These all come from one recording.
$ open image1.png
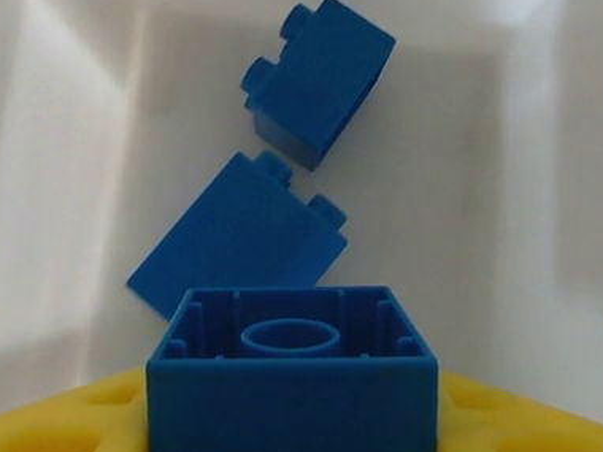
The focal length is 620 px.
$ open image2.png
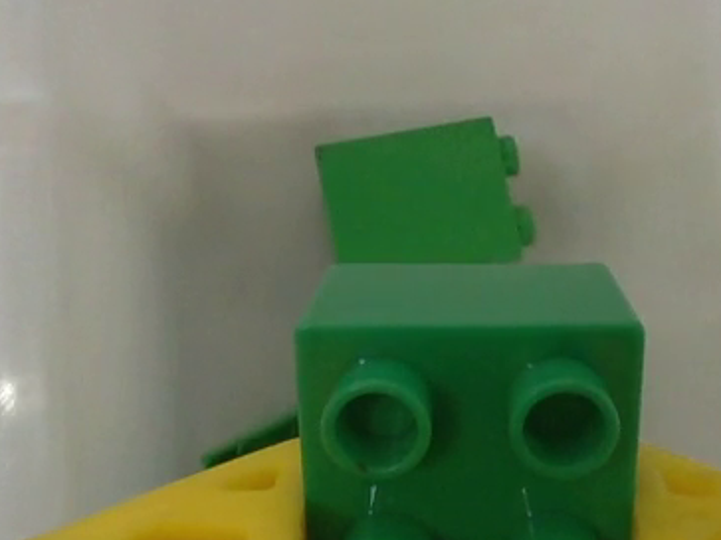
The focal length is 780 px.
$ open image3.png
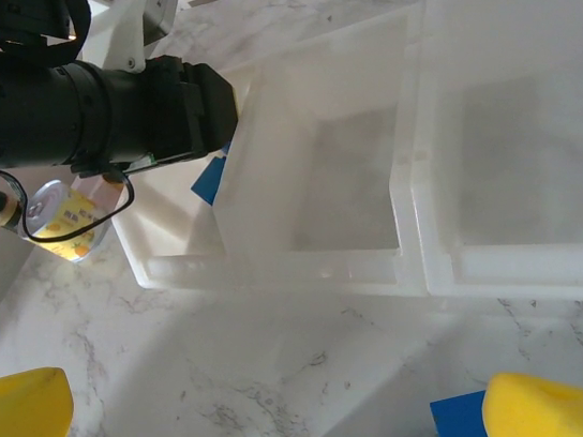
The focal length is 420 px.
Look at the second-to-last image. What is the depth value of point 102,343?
around 14.1cm

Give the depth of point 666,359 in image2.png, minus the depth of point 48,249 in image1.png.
6.1cm

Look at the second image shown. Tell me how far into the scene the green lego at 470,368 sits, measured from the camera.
around 6.8cm

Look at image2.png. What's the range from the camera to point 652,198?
around 18.9cm

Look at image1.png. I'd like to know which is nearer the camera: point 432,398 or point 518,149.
point 432,398

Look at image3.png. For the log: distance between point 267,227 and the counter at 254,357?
around 9.5cm

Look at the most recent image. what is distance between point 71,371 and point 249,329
around 20.8cm

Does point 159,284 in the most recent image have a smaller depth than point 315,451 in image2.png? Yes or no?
no

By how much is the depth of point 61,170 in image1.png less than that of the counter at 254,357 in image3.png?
17.7cm

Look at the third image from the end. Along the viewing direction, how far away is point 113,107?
around 15.9cm

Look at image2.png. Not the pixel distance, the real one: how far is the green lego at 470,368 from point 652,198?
around 13.9cm

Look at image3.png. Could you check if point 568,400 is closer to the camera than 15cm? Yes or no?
yes

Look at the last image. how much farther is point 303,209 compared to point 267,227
around 4.7cm

